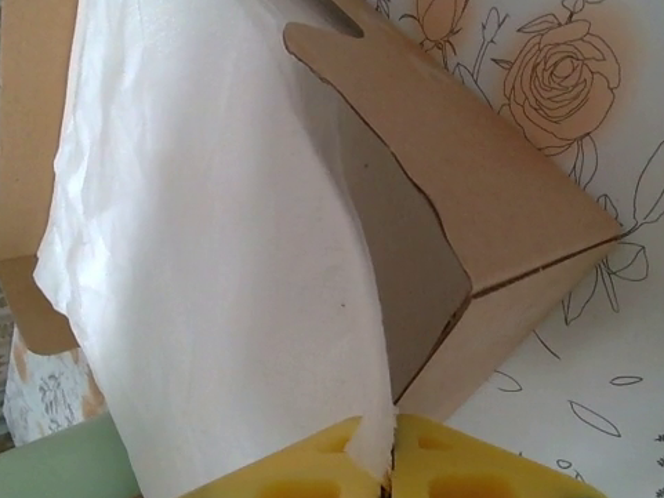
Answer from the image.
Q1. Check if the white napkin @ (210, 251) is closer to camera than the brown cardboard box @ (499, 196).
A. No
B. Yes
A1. A. No

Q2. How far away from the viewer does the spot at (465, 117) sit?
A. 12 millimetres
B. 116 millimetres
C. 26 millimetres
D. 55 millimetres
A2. B. 116 millimetres

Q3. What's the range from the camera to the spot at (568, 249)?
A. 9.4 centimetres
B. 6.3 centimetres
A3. A. 9.4 centimetres

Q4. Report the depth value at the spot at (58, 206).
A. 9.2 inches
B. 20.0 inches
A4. A. 9.2 inches

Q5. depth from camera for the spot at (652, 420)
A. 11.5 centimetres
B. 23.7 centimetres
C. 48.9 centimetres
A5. A. 11.5 centimetres

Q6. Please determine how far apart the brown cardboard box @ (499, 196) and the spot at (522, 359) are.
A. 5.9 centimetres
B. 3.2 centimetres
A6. A. 5.9 centimetres

